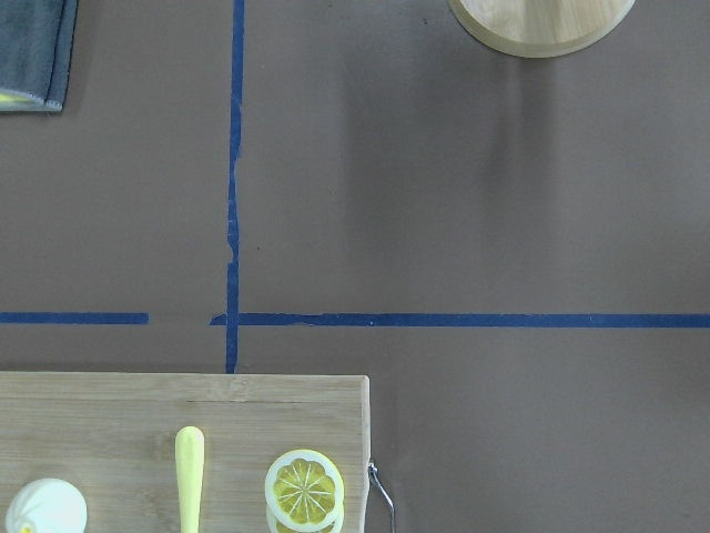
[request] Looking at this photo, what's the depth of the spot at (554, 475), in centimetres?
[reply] 37.7 centimetres
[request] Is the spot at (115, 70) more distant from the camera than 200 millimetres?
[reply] yes
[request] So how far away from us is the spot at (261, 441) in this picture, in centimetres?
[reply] 39.0 centimetres
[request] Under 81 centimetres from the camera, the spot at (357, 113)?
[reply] yes
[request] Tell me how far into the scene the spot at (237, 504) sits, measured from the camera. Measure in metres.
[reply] 0.389 metres
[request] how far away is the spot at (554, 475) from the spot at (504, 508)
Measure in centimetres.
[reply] 4.4 centimetres
